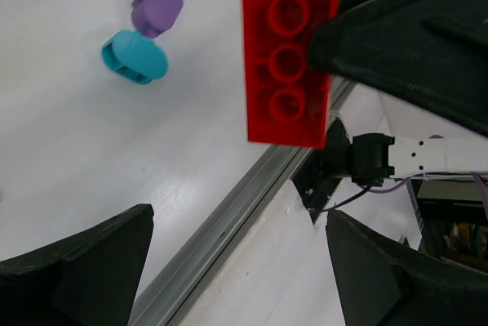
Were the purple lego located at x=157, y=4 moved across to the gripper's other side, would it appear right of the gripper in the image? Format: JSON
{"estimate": "yes"}
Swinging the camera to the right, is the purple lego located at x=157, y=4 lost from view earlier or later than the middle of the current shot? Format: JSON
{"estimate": "earlier"}
